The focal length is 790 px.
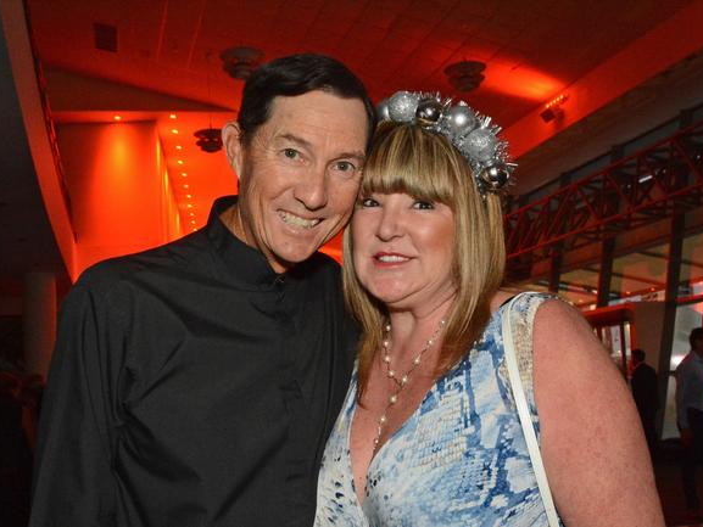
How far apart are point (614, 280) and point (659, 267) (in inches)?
52.1

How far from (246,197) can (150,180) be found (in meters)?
12.0

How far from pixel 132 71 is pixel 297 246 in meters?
11.8

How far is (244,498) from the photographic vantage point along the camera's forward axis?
172cm

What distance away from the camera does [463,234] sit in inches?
77.4

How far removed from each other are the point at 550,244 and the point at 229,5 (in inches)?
298

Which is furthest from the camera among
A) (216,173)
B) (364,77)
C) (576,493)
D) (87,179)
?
(216,173)

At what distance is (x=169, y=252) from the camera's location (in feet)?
6.41

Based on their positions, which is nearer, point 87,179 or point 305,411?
point 305,411

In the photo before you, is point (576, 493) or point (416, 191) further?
point (416, 191)

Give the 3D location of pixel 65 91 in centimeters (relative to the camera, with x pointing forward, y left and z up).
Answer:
(1336, 487, 292)

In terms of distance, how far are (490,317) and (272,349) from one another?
0.53 m

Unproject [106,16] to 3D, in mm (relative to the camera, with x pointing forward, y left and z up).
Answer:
(10641, 3319, 3352)

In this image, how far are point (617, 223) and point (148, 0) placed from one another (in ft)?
25.3

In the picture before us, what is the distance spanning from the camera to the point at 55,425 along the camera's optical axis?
167cm

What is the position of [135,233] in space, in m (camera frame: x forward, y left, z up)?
(13.16, 3.62, 0.51)

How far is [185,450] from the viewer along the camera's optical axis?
171cm

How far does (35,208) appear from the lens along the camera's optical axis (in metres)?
9.23

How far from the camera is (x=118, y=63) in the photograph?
12.6 meters

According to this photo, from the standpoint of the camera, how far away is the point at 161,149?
1516 centimetres

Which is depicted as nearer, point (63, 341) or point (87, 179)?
point (63, 341)

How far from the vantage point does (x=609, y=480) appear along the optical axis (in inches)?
64.0

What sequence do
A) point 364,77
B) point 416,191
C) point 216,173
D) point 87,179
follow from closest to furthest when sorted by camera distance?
point 416,191, point 364,77, point 87,179, point 216,173
